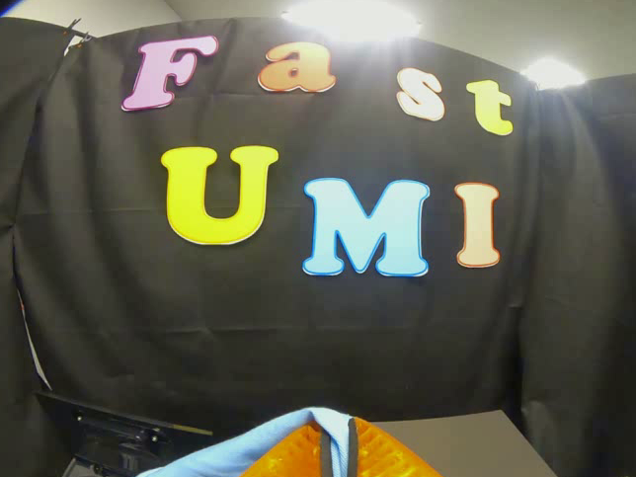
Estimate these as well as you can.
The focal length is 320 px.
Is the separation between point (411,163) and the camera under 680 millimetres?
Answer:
No
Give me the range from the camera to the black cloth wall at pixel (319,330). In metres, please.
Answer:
0.893 metres
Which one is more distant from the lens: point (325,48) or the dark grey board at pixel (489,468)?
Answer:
Point (325,48)
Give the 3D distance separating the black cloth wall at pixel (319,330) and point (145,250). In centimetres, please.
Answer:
56.0 centimetres
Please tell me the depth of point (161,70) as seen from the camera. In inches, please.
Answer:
30.5 inches
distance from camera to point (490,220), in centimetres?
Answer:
94.3 centimetres
